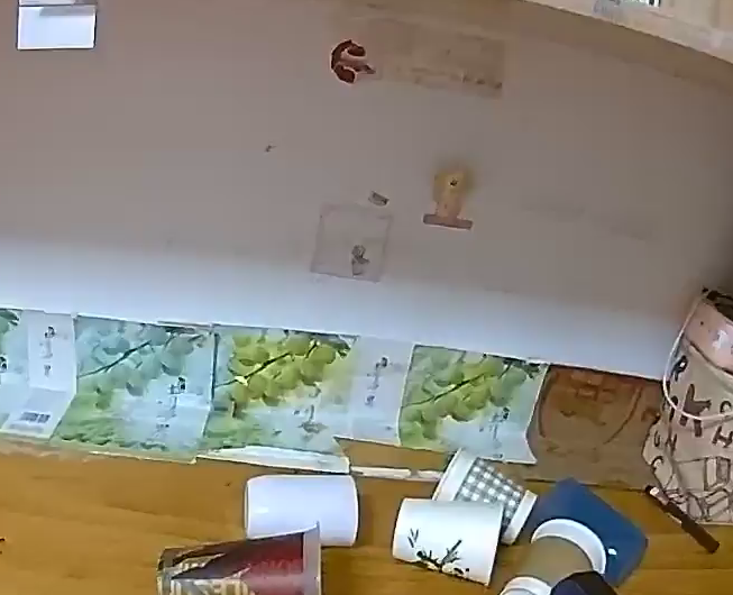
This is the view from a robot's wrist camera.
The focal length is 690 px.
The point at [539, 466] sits 72.2 cm from the camera.
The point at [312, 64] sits 62.0 cm from the camera.
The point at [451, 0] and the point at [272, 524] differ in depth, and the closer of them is the point at [272, 524].
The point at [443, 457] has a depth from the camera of 72.0 cm.
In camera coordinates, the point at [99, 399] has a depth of 70.9 cm.
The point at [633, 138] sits 66.4 cm from the camera.
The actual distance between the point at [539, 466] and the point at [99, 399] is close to 48.8 cm.
